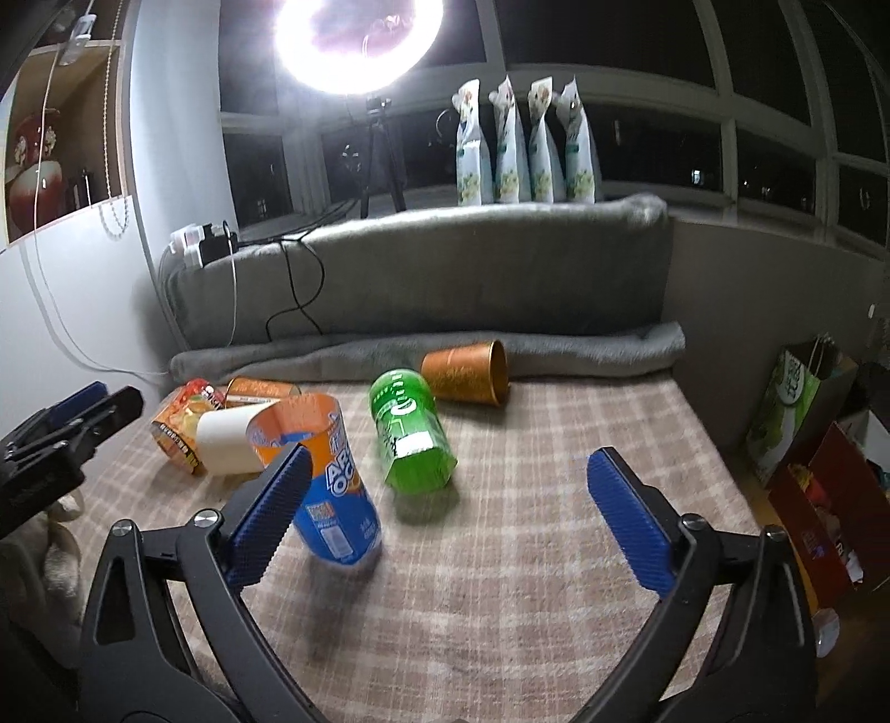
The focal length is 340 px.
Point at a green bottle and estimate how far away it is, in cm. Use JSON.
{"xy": [415, 452], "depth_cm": 25.0}
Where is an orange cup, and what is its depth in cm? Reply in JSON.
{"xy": [465, 372], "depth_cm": 34.4}
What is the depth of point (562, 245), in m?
0.372
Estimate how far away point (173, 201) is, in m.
0.495
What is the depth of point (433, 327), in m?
0.446
